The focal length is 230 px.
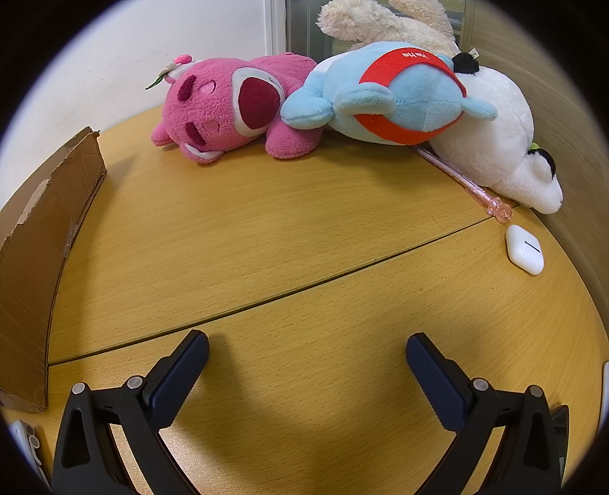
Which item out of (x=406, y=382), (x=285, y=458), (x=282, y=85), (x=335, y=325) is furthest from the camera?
(x=282, y=85)

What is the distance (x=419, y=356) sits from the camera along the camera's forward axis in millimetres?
100

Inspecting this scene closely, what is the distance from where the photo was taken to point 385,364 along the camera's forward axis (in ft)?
0.40

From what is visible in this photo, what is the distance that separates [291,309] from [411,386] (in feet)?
0.29

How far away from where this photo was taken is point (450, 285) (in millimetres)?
152

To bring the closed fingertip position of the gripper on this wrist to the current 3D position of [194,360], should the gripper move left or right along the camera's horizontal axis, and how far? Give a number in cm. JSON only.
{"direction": "left", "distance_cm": 5.6}

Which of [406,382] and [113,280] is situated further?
[113,280]

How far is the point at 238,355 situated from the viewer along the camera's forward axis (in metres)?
0.12

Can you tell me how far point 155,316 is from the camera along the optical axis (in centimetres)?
13.5

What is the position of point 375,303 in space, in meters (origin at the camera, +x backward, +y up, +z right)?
(-0.145, -0.025, 0.044)

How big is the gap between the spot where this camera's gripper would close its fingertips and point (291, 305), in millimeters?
23

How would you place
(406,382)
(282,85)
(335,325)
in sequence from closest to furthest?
1. (406,382)
2. (335,325)
3. (282,85)

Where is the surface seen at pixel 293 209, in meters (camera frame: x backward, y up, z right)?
(-0.200, 0.047, -0.011)

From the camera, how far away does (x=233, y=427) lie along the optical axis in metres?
0.10

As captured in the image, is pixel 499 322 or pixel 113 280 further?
pixel 113 280

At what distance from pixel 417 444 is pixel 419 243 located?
148 millimetres

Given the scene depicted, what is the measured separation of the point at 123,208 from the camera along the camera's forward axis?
20.8 cm

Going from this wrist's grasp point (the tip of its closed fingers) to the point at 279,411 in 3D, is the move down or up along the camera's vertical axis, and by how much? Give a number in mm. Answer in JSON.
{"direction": "down", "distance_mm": 42}

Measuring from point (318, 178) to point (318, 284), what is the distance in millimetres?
122

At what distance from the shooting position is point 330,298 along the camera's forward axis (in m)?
0.15

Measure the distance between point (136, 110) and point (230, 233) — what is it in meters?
0.92

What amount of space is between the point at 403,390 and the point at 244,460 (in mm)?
95

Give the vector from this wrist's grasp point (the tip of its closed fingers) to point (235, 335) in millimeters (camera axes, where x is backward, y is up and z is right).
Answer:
(-2, -6, -43)

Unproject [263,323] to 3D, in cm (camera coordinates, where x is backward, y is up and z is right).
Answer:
(-13.9, -3.7, -2.7)

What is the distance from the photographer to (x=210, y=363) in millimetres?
120

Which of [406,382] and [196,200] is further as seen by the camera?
[196,200]

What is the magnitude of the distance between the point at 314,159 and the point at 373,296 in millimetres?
174
